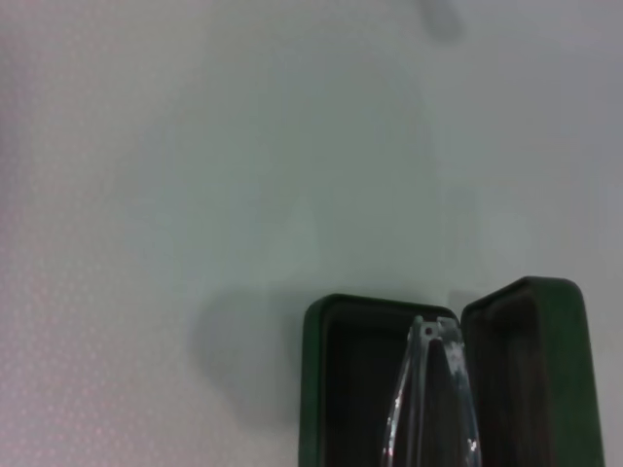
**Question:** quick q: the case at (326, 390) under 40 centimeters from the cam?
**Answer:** yes

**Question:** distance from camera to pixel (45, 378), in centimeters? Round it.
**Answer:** about 19 centimeters

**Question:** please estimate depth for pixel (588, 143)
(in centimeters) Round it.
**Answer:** about 34 centimeters

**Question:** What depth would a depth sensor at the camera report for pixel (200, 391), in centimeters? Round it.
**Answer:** about 21 centimeters

